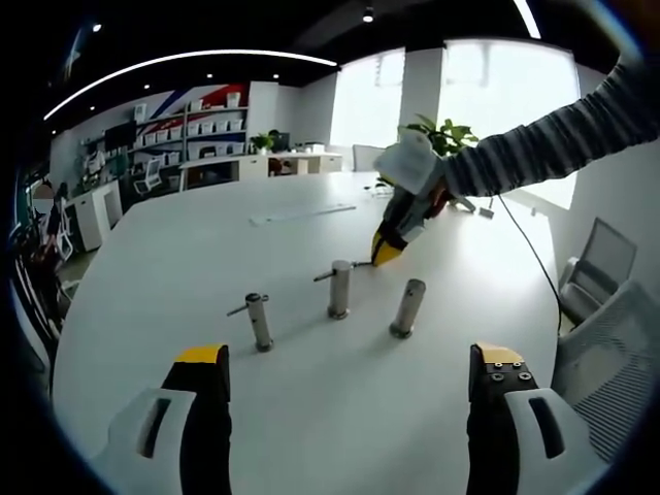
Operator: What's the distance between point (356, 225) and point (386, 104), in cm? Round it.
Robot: 320 cm
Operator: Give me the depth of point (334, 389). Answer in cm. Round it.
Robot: 16 cm
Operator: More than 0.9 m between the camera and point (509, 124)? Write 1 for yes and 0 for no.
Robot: 1
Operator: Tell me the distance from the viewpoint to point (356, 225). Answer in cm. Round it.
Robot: 49 cm
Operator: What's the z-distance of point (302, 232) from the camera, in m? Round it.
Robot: 0.44 m
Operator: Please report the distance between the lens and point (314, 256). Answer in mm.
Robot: 356 mm
